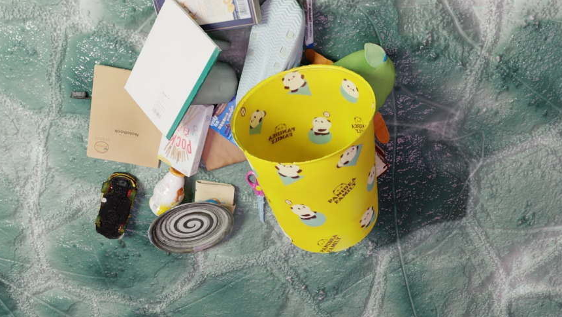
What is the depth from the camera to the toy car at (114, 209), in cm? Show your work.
Opposite edges: (124, 172), (105, 237)
Physical size parallel to the image plane ≈ 14.1 cm
Size in the image = sqrt((124 - 105)^2 + (237 - 172)^2) = 68 px
Focal length ≈ 600 px
Depth = focal length * physical size / size in the image = 600 * 14.1 / 68 = 124.4 cm
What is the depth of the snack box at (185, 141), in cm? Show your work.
Opposite edges: (204, 105), (185, 176)
Physical size parallel to the image plane ≈ 14.3 cm
Size in the image = sqrt((204 - 185)^2 + (176 - 105)^2) = 73 px
Depth = focal length * physical size / size in the image = 600 * 14.3 / 73 = 117.5 cm
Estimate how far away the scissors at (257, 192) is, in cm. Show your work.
Opposite edges: (247, 172), (264, 221)
Physical size parallel to the image plane ≈ 11.0 cm
Size in the image = sqrt((264 - 247)^2 + (221 - 172)^2) = 52 px
Depth = focal length * physical size / size in the image = 600 * 11.0 / 52 = 126.9 cm
